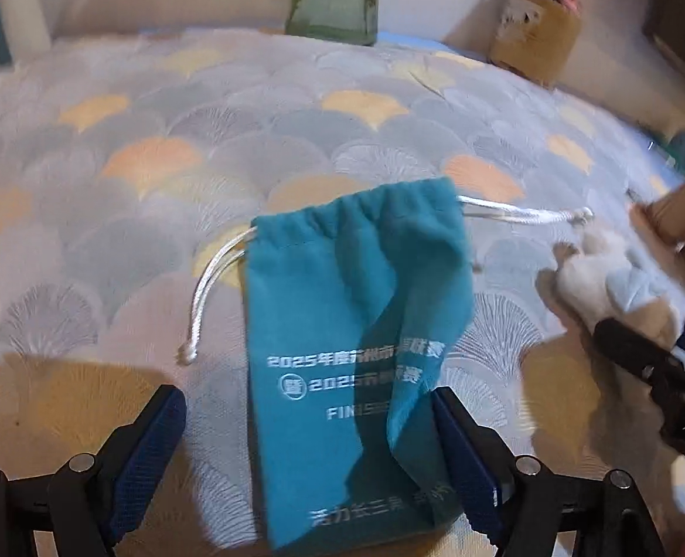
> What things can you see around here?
A drawstring bag, a soft toy, a greenish container, a brown box-like item, a patterned cloth and gripper fingers
> Does the camera see the point at (563,305) at a greater distance than the teal drawstring pouch at (351,347)? (yes/no)
yes
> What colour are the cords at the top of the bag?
White
> I need the actual distance from the spot at (598,277) to the teal drawstring pouch at (351,347), not the on-screen one.
130 millimetres
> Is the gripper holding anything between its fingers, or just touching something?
Not clear; its right finger is against or just over the bag
